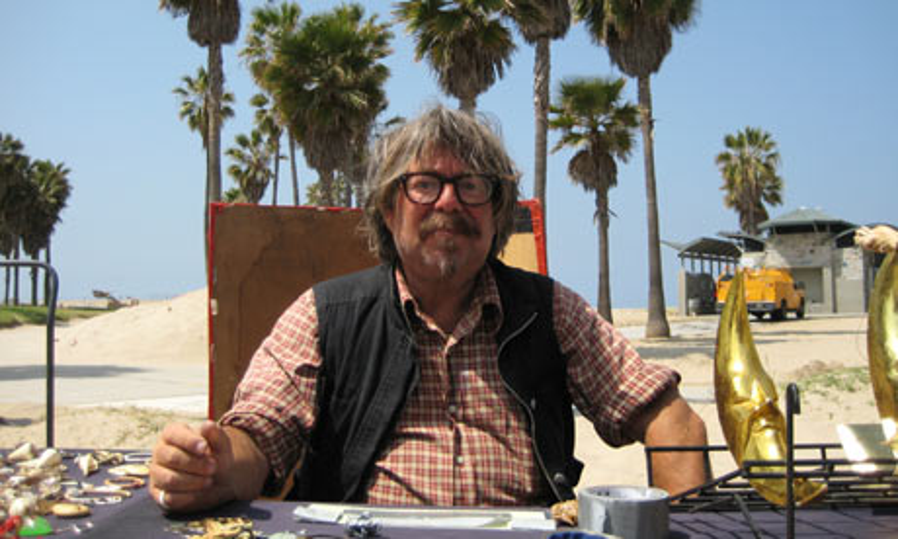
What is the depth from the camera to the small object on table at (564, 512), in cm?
126.3
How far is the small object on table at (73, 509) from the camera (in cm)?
130.5
